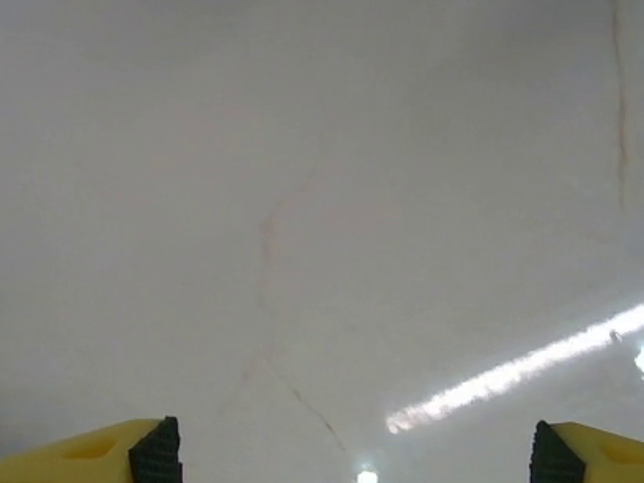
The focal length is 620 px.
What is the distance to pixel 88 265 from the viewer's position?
0.746 ft

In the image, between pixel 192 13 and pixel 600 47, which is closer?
pixel 600 47

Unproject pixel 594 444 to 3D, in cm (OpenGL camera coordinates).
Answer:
(3.6, -2.7, -8.1)

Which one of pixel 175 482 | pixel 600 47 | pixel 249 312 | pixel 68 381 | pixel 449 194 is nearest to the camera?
pixel 175 482

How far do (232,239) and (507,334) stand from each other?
0.091m

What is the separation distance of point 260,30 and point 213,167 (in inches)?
1.78

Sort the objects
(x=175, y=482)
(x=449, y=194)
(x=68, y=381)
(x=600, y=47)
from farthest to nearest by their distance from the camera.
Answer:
(x=68, y=381)
(x=449, y=194)
(x=600, y=47)
(x=175, y=482)

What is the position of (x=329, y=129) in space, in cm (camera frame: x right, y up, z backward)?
(0.2, 3.2, -17.6)

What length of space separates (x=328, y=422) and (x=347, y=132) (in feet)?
0.339

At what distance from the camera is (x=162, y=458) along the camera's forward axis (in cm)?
8.9

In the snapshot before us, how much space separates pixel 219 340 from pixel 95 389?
0.068m

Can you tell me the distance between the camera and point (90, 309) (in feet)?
0.772

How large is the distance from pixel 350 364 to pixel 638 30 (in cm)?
12.8

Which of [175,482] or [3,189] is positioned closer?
[175,482]

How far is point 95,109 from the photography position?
0.659 ft

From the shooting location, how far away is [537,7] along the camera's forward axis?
0.145 meters

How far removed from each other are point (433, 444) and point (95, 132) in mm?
152

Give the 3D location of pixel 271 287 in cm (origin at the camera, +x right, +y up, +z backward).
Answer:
(-1.6, -1.5, -20.3)

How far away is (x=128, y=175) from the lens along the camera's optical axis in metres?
0.206

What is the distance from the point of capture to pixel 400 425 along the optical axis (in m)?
0.207

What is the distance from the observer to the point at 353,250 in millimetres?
188

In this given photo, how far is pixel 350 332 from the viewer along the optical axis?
200 mm

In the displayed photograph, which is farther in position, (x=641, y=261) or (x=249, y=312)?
(x=249, y=312)
